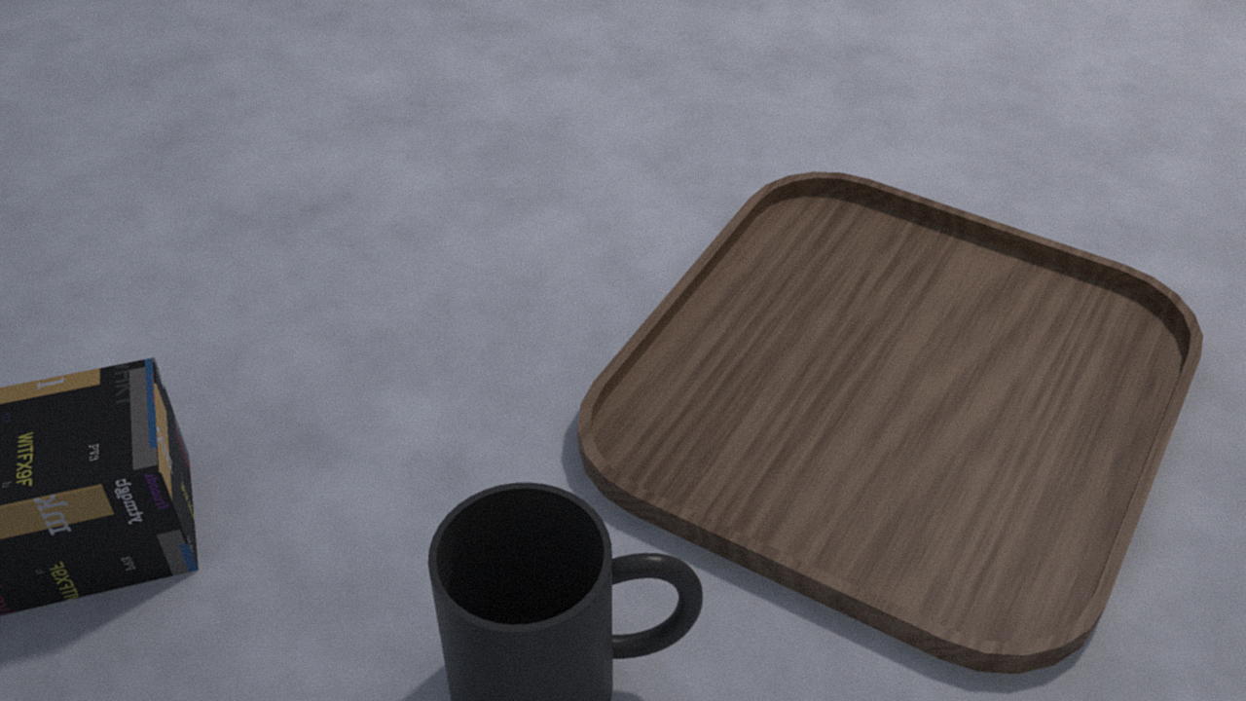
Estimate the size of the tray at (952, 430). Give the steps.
True size ≈ 26.0 cm
Opposite edges: (649, 315), (1144, 504)
Size in the image = sqrt((1144 - 649)^2 + (504 - 315)^2) = 530 px
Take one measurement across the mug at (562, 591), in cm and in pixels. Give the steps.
True size ≈ 10.7 cm
Opposite edges: (432, 591), (702, 591)
Size in the image = 702 - 432 = 270 px
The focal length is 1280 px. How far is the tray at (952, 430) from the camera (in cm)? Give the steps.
Distance = focal length * true size / size in the image = 1280 * 26.0 / 530 = 62.8 cm
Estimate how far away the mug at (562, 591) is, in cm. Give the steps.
Distance = focal length * true size / size in the image = 1280 * 10.7 / 270 = 50.7 cm
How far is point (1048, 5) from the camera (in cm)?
94.7
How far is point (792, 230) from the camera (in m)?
0.753
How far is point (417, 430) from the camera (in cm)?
64.2
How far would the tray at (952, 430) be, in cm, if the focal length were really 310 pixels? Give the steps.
Distance = focal length * true size / size in the image = 310 * 26.0 / 530 = 15.2 cm
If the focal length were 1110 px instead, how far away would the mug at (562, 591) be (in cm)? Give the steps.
Distance = focal length * true size / size in the image = 1110 * 10.7 / 270 = 44.0 cm
